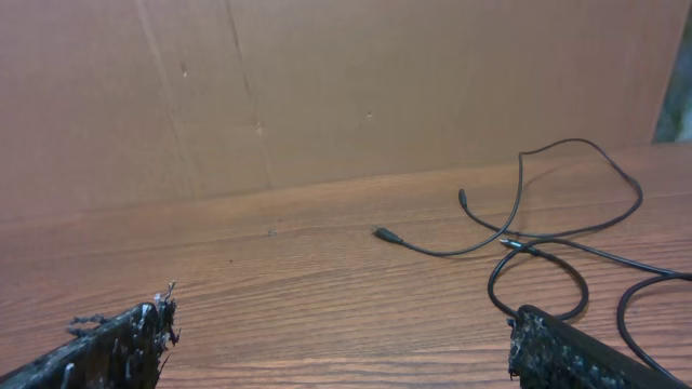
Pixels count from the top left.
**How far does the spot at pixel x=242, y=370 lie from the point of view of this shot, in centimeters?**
30.5 centimeters

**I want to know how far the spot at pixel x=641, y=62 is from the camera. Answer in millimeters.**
538 millimeters

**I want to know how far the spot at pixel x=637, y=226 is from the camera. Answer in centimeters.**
40.1 centimeters

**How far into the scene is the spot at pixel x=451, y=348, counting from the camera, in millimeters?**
295 millimeters

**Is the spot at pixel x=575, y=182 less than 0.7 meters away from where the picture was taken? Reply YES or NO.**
YES

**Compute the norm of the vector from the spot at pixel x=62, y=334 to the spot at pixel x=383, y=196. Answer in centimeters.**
44.0 centimeters

